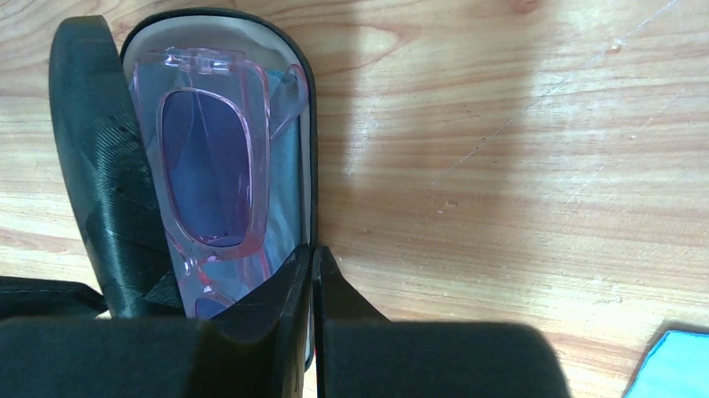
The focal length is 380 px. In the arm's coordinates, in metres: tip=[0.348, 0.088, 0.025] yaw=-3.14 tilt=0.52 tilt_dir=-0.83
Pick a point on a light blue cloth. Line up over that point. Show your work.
Light blue cloth: at (668, 394)
Spot straight below the gripper: (318, 245)
Error right in the image: about 0.127 m
Error up in the image: about -0.030 m
Image right, in the arm's axes = (cos(yaw), sin(yaw)) = (cos(-3.14), sin(-3.14)) = (-1.000, -0.002)
Image up, in the arm's axes = (-sin(yaw), cos(yaw)) = (0.002, -1.000)
Move = error right * image right + error up * image up = 0.127 * (-1.000, -0.002) + (-0.030) * (0.002, -1.000) = (-0.127, 0.030) m
Goal = tip + move = (0.348, 0.088) + (-0.127, 0.030) = (0.221, 0.118) m
Length of the move = sqrt((-0.127)^2 + 0.030^2) = 0.130 m
Lined up before moving (within 0.02 m)? 0.130 >= 0.02, so no
